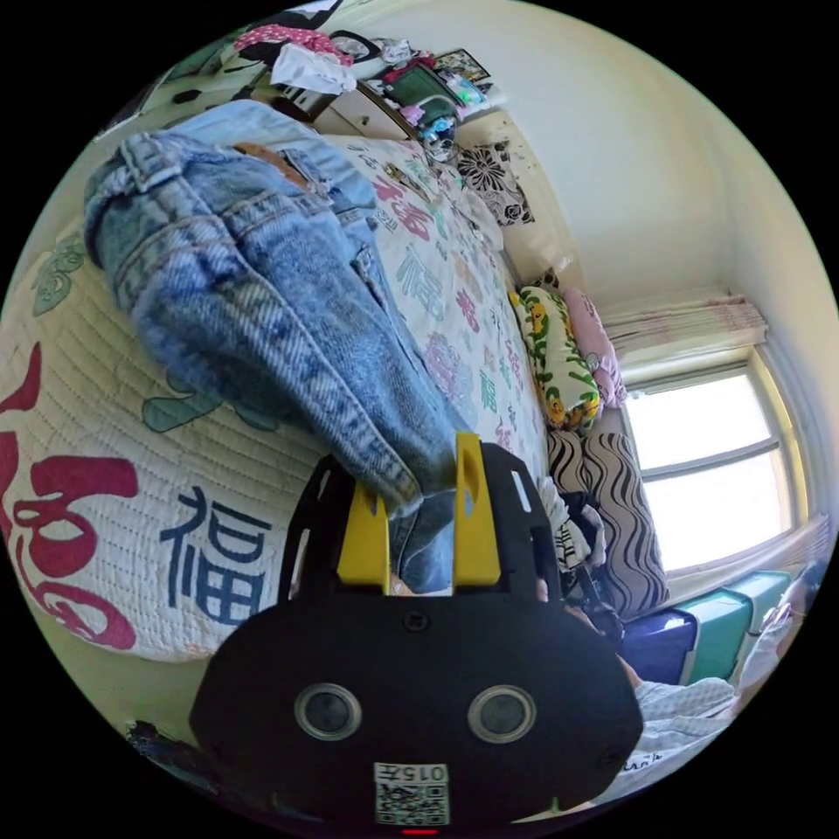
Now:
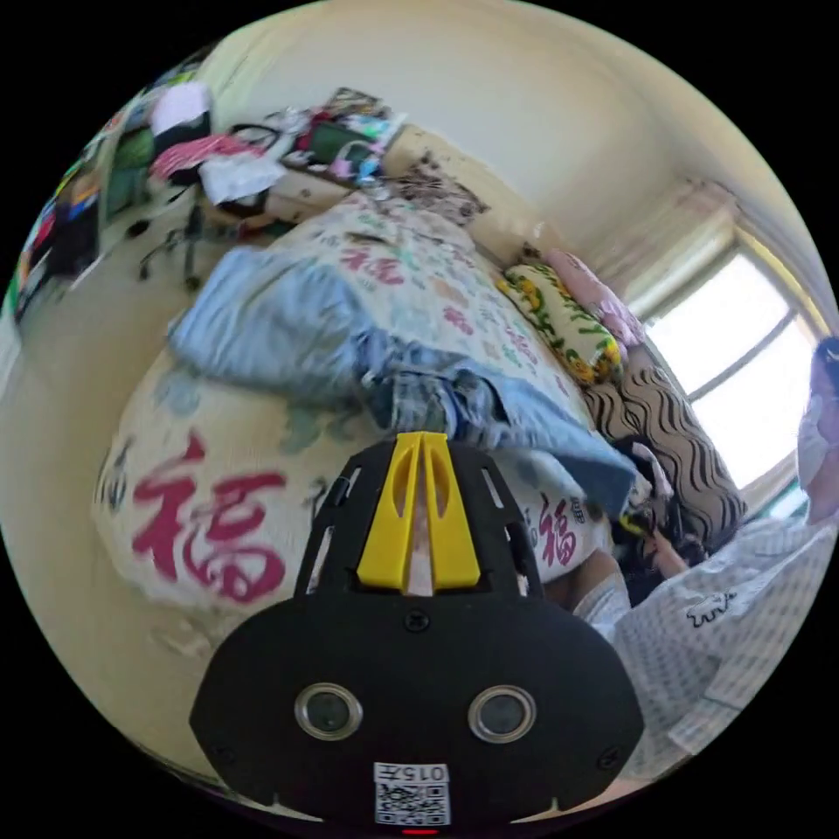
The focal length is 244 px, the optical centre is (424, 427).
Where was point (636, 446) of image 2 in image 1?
[588, 506]
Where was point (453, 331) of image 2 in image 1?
[460, 319]
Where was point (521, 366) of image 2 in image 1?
[510, 387]
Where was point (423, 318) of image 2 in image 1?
[435, 288]
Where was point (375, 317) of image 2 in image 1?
[383, 255]
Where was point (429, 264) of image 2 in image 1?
[457, 240]
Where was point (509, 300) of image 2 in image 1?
[515, 315]
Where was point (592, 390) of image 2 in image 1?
[557, 434]
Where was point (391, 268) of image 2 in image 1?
[420, 220]
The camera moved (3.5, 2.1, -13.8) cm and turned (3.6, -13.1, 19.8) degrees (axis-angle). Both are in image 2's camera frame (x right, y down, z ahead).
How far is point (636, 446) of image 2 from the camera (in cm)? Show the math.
In image 1: (588, 506)
Lens distortion: too large to triangulate
Depth by eye ≈ 75.7 cm
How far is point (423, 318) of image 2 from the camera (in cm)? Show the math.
In image 1: (435, 288)
Lens distortion: too large to triangulate
Depth by eye ≈ 59.4 cm
